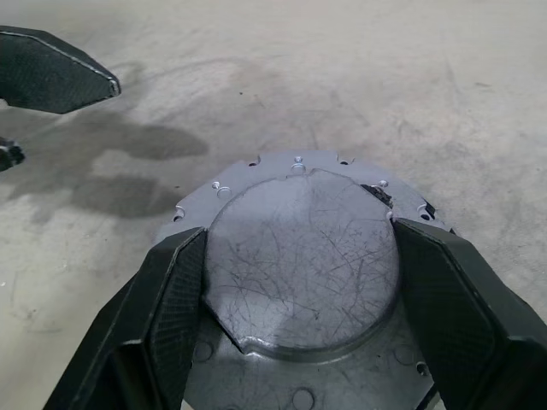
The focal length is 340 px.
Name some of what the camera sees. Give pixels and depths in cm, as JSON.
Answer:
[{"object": "lid", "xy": [303, 255], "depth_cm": 9.3}]

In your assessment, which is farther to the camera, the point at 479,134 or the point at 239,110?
the point at 239,110

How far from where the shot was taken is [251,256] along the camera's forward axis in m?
0.09

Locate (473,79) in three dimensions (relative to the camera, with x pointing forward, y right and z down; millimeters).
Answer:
(181, 111, -68)

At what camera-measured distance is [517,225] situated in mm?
127

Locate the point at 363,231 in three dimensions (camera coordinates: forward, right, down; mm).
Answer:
(97, 27, 8)

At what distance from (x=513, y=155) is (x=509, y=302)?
0.377 feet

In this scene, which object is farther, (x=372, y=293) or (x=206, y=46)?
(x=206, y=46)

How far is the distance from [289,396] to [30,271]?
0.14 metres

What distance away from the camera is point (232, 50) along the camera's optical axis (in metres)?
0.25

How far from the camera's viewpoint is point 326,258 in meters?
0.09

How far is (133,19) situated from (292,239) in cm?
32.9

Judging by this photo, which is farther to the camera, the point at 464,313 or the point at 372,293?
the point at 372,293

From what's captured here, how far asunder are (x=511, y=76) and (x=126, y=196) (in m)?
0.21

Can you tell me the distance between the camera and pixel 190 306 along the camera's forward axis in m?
0.08

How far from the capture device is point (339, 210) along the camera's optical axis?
10.1cm

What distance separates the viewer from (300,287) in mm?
87

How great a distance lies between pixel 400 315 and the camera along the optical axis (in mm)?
87
